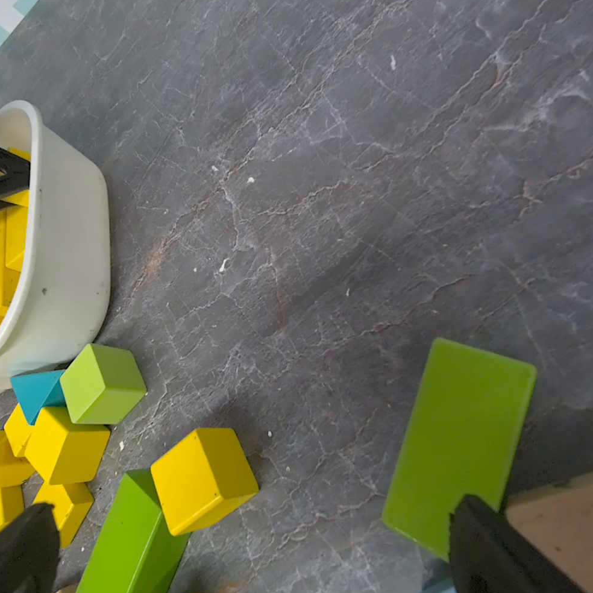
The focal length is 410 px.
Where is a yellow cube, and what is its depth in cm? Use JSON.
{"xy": [71, 499], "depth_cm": 22.5}
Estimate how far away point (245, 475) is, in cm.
18.0
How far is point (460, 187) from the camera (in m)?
0.164
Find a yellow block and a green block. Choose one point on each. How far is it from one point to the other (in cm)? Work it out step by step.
Yellow block: pixel (203, 476), depth ~ 16.5 cm
Green block: pixel (476, 386), depth ~ 12.1 cm
Gap in the image plane ~ 9.6 cm
Depth gap = 16.5 - 12.1 = 4.4 cm
Straight-line distance = sqrt(gap in the image plane**2 + depth gap**2) = sqrt(9.6**2 + 4.4**2) = 10.6 cm
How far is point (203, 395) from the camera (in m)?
0.210
